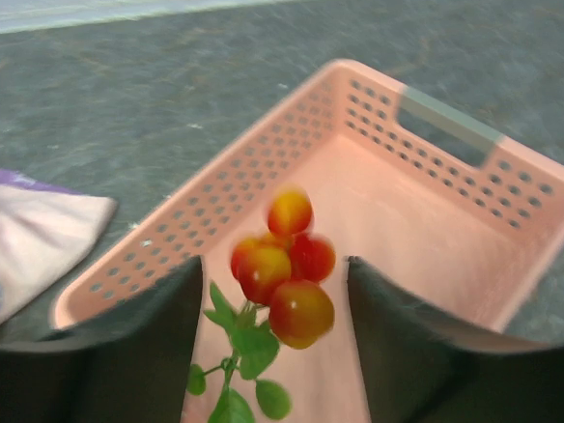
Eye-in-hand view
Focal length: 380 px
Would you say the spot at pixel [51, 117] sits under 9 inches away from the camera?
No.
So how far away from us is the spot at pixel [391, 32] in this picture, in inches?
Depth: 17.8 inches.
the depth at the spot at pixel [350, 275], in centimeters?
The depth is 13.7 centimeters.
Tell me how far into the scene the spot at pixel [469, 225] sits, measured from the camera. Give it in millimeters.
Its depth is about 316 millimeters.
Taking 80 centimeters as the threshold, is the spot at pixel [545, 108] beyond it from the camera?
No.
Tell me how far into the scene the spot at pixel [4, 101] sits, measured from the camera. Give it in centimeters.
About 47.3 centimeters.
